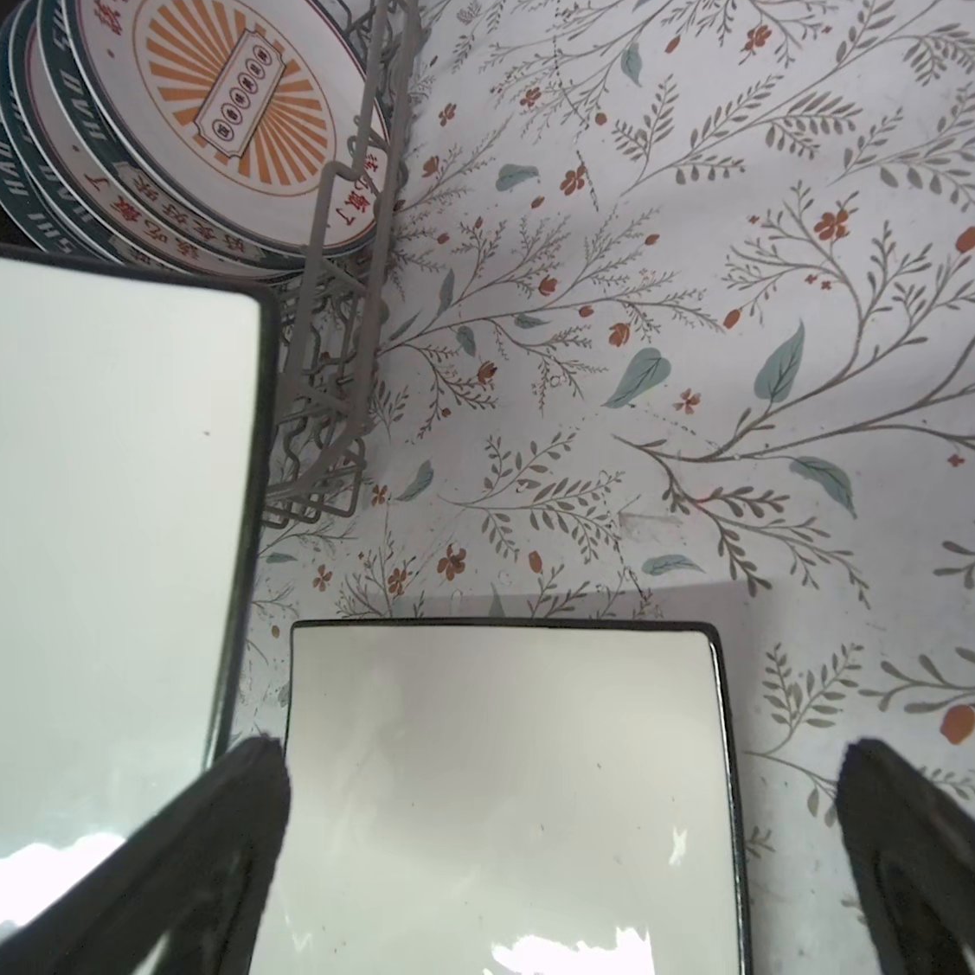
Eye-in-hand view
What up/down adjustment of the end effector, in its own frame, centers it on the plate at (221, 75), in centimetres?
11.3 cm up

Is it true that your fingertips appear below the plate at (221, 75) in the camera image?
yes

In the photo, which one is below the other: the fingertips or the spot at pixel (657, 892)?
the spot at pixel (657, 892)

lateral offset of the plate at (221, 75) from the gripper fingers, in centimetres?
18.8 cm to the left

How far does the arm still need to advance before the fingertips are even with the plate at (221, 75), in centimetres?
31.8 cm

